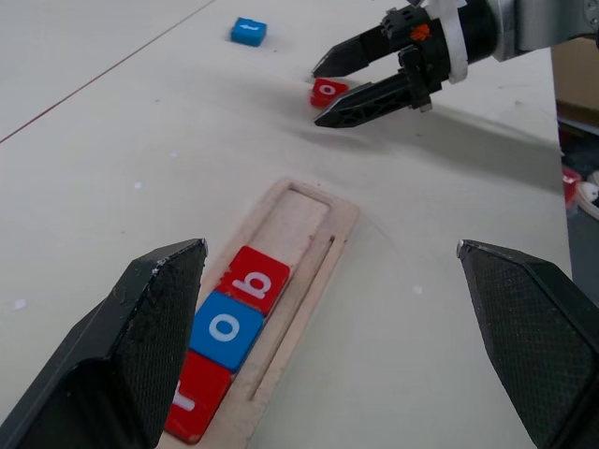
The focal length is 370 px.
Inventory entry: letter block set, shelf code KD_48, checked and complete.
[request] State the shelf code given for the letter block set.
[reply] The shelf code is KD_48.
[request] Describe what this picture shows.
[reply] Red and blue letter blocks sit in a wooden tray on a pale table, with two more blocks beyond it and another robot gripper reaching for one of them.
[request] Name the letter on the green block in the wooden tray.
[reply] No block there is green; they're red and blue.
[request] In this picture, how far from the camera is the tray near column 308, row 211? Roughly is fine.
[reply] I'd say 240 mm.
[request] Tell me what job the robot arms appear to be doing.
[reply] They seem to be picking up letter blocks and placing them in a wooden tray, perhaps to spell a word.
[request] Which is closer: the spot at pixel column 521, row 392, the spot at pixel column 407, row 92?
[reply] The spot at pixel column 521, row 392 is the nearer one.
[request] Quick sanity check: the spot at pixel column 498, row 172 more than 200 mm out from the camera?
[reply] yes
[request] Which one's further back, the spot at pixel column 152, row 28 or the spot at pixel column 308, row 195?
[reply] The spot at pixel column 152, row 28, I'd say.
